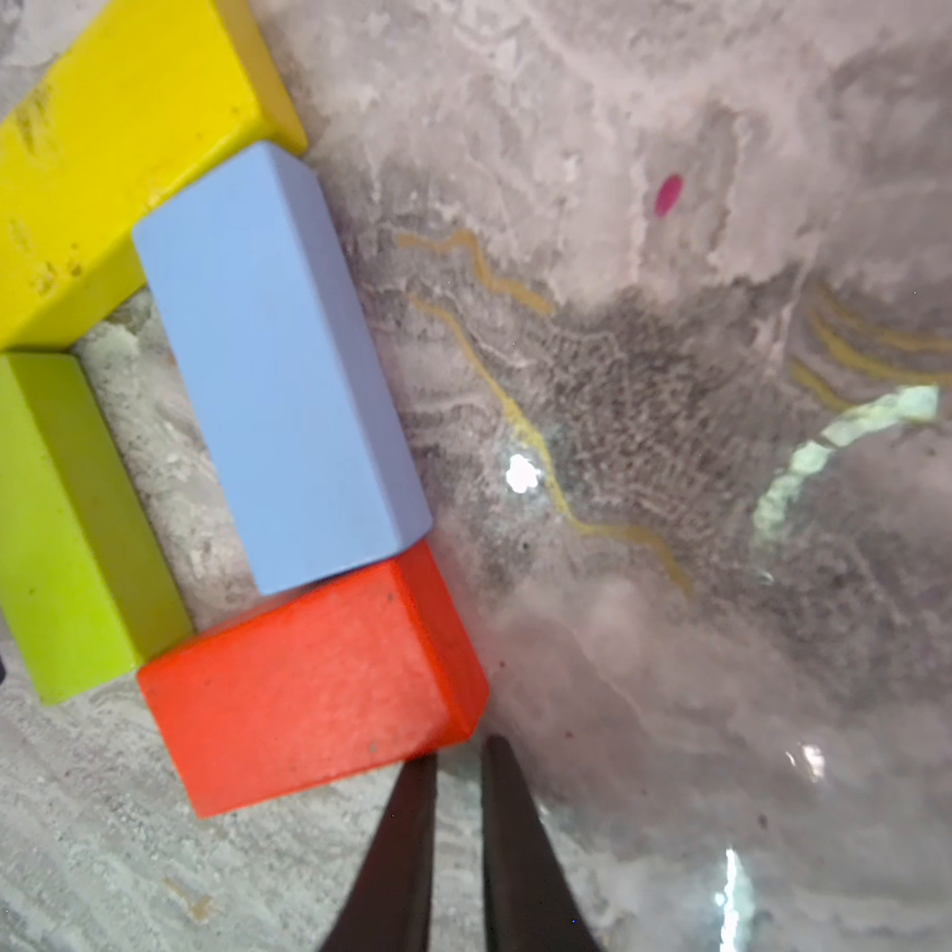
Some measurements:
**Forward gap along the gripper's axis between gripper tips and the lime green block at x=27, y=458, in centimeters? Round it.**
3 cm.

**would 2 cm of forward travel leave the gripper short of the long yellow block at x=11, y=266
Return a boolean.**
True

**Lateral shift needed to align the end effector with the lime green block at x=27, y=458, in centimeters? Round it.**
From here, 8 cm left.

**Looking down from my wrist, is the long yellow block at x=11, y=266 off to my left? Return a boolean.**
True

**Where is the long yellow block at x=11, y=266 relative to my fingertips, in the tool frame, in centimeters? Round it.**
It's 8 cm left, 8 cm up and 4 cm forward.

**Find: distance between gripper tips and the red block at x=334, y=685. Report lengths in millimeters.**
Approximately 28 mm.

